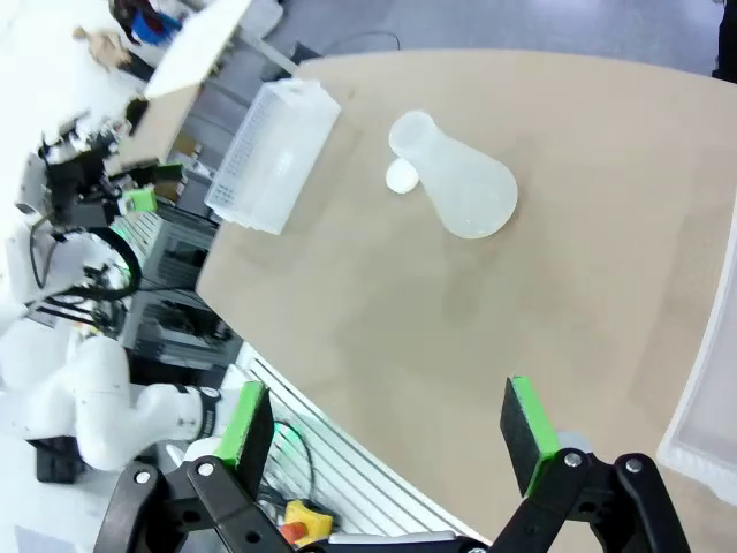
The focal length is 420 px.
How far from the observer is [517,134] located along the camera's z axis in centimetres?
48.4

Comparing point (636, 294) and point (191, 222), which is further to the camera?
point (191, 222)

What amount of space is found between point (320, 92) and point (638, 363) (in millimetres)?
630

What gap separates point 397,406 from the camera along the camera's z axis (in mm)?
496

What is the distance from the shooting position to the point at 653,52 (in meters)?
1.143

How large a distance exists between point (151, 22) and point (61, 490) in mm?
3689

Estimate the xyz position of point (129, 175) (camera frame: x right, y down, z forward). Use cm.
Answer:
(-29.7, -13.4, 44.4)

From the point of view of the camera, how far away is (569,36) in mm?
1402

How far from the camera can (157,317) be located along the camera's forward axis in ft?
6.498

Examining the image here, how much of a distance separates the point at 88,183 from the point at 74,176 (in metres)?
0.020

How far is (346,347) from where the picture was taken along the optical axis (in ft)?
1.879

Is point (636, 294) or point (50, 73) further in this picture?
point (50, 73)

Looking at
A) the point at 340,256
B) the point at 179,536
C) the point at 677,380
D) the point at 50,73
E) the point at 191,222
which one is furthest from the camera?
the point at 50,73

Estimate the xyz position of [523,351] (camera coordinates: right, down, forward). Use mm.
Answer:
(162, 71, 416)

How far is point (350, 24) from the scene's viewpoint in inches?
95.18

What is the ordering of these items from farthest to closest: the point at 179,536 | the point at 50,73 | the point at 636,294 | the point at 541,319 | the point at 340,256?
the point at 50,73
the point at 340,256
the point at 541,319
the point at 636,294
the point at 179,536

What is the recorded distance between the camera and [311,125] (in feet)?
2.265

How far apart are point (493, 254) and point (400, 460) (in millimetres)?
269

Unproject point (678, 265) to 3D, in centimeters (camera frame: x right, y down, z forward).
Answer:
(30.3, -1.8, 33.0)

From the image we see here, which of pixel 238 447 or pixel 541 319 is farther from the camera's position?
pixel 541 319

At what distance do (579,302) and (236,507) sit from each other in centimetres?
39.6

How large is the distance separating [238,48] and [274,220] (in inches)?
136.78

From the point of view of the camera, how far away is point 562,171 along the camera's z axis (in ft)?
1.424
